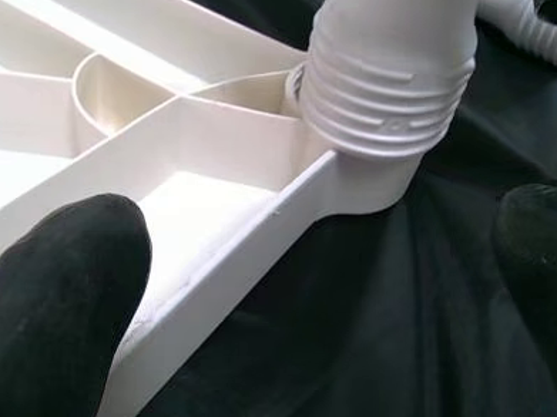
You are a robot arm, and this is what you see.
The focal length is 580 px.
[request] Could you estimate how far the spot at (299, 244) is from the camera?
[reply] 214 mm.
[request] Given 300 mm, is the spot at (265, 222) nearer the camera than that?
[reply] Yes.
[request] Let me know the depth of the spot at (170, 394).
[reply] 166 mm.
